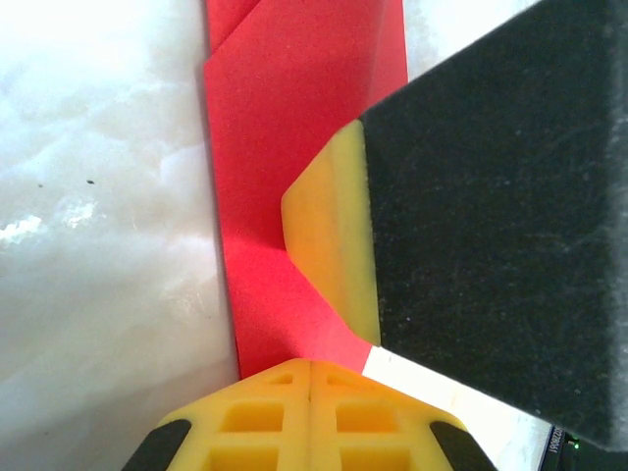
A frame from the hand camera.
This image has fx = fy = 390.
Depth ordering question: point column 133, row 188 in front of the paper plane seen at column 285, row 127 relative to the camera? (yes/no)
yes
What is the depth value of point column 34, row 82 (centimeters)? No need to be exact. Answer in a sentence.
Relative to the camera, point column 34, row 82 sits at a depth of 6 centimeters.
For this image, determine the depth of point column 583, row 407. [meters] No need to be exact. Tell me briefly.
Point column 583, row 407 sits 0.04 meters from the camera.
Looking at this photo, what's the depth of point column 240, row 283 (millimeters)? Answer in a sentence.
Seen from the camera, point column 240, row 283 lies at a depth of 91 millimeters.
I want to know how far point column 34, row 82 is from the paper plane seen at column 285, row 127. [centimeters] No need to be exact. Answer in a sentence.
Point column 34, row 82 and the paper plane seen at column 285, row 127 sit about 6 centimeters from each other.
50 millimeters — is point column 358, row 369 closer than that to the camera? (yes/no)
no
